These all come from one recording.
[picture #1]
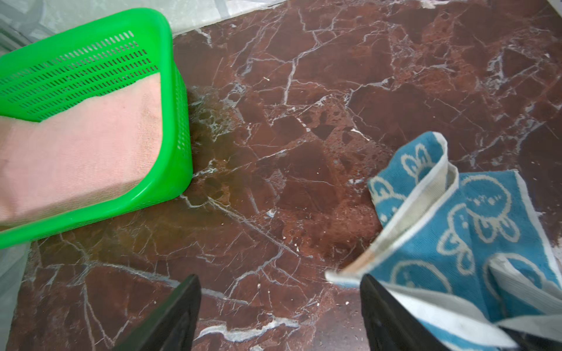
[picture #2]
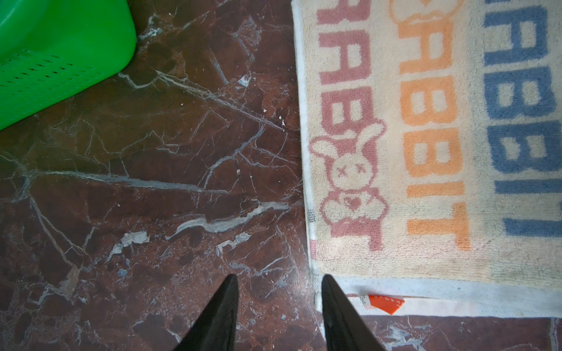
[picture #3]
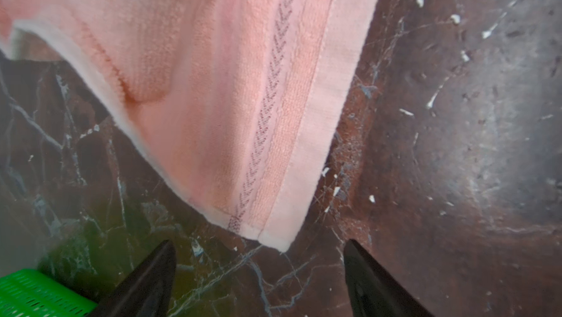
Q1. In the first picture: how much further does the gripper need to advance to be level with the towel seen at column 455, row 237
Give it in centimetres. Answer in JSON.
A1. {"answer_cm": 8.1}

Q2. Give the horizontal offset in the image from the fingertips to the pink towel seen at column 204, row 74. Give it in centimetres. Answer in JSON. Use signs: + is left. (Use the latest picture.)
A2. {"left_cm": 3.0}

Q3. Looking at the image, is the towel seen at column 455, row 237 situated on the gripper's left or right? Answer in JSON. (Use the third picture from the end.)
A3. {"answer": "right"}

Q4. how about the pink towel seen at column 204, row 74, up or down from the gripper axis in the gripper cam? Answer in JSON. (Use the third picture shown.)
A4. {"answer": "up"}

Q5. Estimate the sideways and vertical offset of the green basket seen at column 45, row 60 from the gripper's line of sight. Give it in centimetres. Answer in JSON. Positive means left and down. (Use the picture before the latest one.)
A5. {"left_cm": 17.1, "down_cm": -9.3}

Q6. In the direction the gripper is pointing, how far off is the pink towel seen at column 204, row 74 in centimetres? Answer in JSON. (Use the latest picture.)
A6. {"answer_cm": 5.9}

